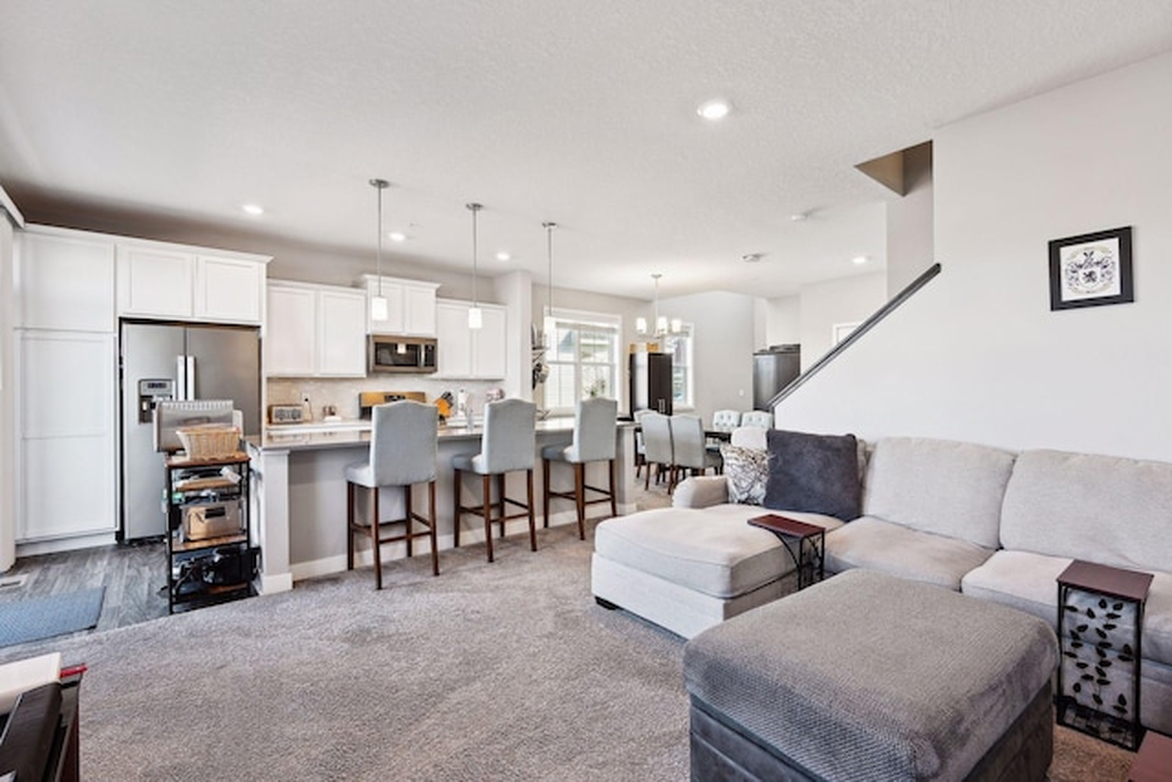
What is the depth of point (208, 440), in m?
3.12
